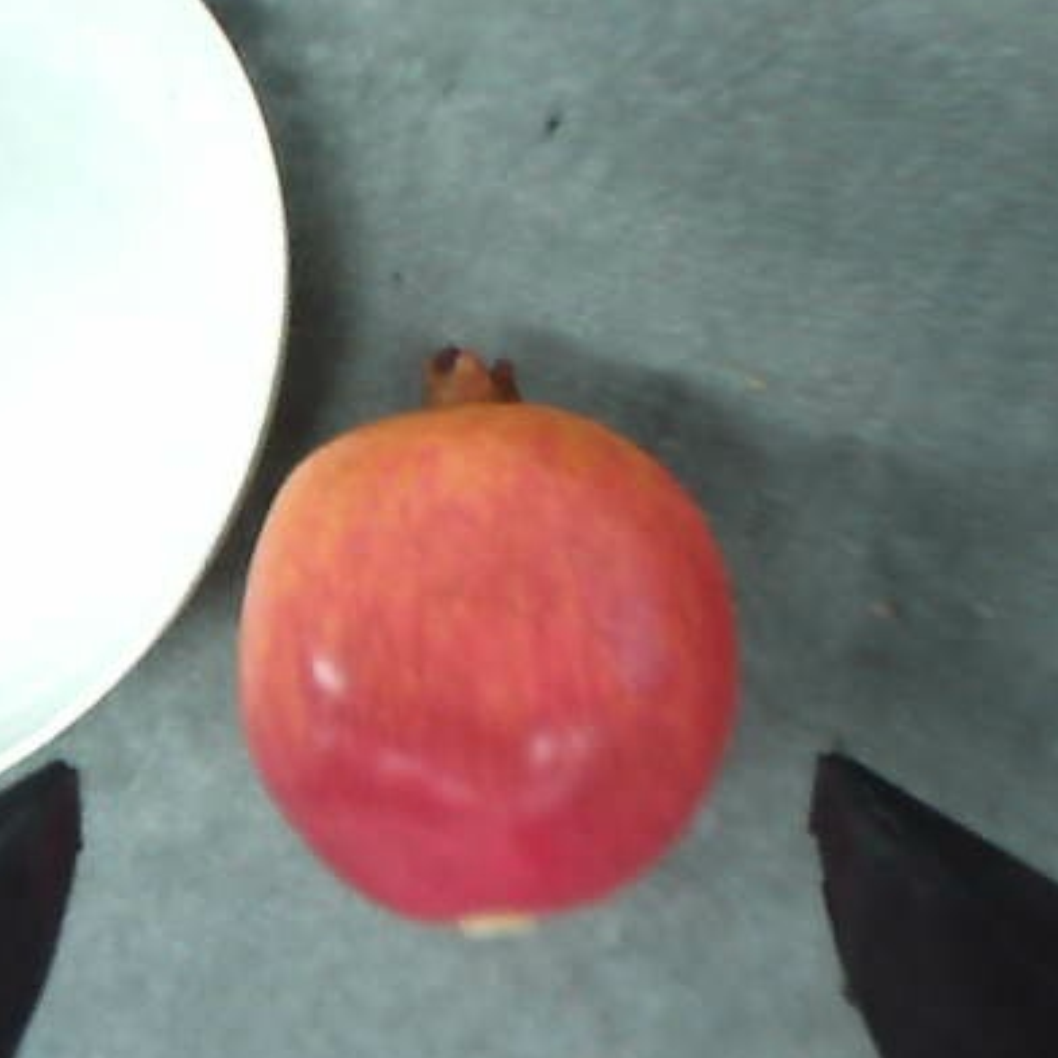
**Question:** Tell me the width of the pomegranate in the real world.
(A) 118 mm (B) 44 mm (C) 72 mm
**Answer:** (C) 72 mm

**Question:** What is the depth value of the pomegranate?
(A) 154 mm (B) 84 mm (C) 46 mm (D) 283 mm
**Answer:** (A) 154 mm

